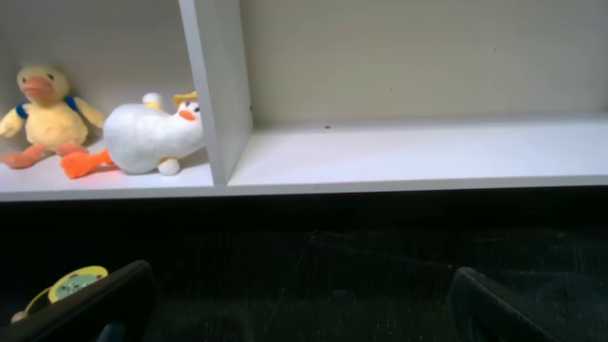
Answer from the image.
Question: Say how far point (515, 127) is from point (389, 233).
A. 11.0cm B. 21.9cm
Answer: B

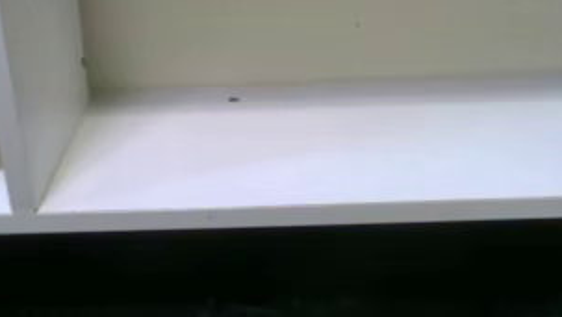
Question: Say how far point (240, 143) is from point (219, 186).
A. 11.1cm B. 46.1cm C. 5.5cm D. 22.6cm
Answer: C

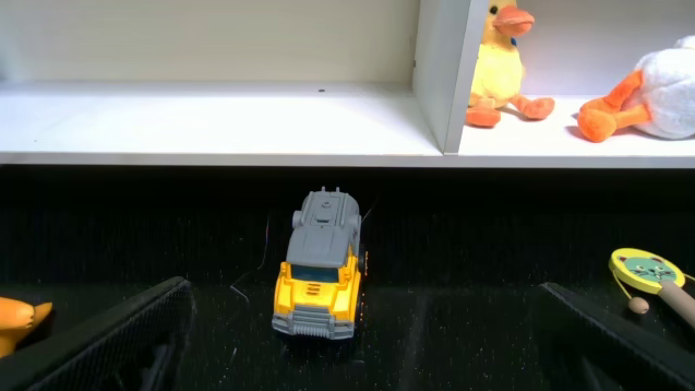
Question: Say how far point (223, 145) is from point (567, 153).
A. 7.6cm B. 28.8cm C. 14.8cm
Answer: B

